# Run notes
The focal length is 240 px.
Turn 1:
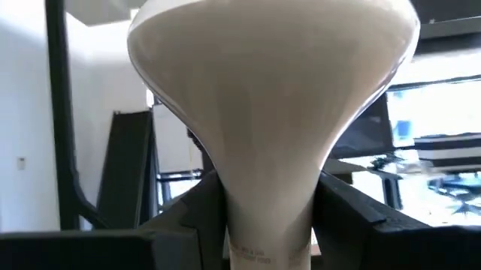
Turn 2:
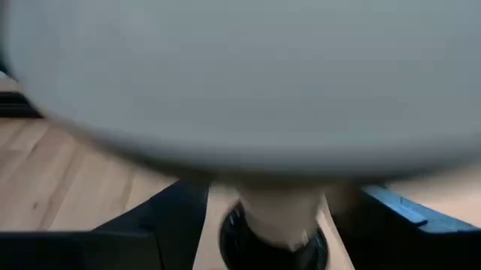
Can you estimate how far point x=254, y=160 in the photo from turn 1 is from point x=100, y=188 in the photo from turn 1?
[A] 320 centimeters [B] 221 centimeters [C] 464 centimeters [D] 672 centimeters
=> [A]
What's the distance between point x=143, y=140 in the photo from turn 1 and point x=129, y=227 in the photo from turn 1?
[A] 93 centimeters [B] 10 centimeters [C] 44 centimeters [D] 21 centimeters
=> [A]
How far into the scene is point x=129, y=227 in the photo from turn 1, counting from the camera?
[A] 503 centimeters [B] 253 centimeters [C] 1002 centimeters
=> [B]
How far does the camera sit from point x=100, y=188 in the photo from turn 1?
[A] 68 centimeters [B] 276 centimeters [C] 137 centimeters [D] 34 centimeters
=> [B]
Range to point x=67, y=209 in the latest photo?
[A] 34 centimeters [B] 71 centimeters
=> [A]
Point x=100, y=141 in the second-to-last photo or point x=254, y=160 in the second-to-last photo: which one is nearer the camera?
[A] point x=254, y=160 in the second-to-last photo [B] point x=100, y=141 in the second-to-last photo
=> [A]
